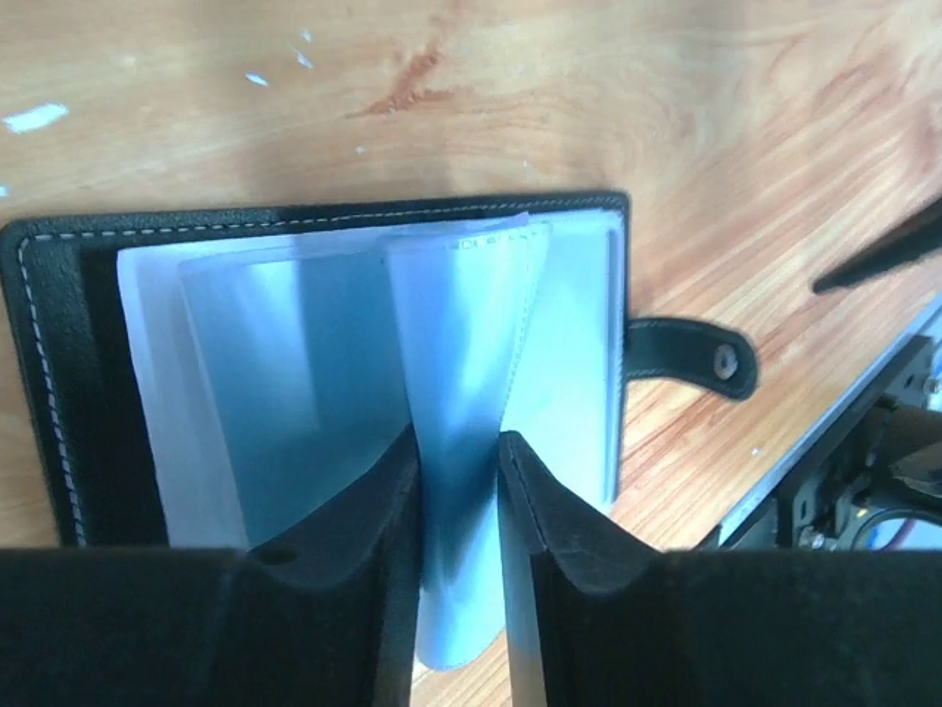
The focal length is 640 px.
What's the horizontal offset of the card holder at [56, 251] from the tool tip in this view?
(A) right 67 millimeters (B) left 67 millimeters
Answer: B
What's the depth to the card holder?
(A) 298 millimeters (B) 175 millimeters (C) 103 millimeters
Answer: C
